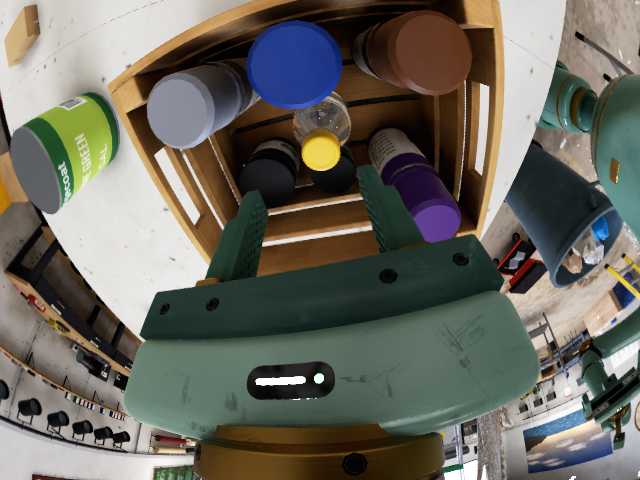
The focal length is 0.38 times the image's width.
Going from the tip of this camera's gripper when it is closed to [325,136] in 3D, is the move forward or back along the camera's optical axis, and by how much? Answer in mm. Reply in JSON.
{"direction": "forward", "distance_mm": 26}

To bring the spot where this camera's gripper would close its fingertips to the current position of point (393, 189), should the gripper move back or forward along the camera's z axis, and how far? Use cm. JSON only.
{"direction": "back", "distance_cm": 3.8}

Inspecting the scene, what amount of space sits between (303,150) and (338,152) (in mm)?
27

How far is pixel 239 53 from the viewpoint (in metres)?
0.250

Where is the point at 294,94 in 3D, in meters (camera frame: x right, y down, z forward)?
(-0.015, -0.087, 0.128)

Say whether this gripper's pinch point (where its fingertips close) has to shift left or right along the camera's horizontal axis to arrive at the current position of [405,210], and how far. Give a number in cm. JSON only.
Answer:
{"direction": "right", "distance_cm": 4.2}

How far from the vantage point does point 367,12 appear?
6.40 inches

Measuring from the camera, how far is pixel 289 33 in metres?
0.101

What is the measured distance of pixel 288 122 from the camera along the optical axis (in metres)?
0.324

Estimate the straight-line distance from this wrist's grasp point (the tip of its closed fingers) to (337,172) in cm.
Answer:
16.1

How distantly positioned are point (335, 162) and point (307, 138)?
3.0 cm

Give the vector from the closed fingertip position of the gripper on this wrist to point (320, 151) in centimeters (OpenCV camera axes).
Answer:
(0.6, -3.9, 3.3)

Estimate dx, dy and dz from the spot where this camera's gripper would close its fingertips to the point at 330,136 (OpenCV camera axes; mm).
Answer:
(14, -50, 30)

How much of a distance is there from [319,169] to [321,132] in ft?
0.100

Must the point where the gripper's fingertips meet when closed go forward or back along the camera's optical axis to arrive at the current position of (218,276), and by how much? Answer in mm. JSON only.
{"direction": "back", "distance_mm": 57}

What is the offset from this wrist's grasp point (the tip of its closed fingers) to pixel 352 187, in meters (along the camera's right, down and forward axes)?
(0.054, -0.048, 0.207)

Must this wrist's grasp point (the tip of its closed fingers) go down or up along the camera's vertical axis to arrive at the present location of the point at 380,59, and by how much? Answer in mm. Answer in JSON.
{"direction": "up", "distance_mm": 92}

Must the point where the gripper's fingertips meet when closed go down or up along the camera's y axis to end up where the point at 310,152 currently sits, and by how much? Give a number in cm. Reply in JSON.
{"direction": "up", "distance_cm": 3.8}

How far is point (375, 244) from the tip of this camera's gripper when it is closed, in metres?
0.135

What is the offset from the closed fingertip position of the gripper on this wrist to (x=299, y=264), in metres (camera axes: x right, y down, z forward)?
(-0.016, 0.057, 0.116)
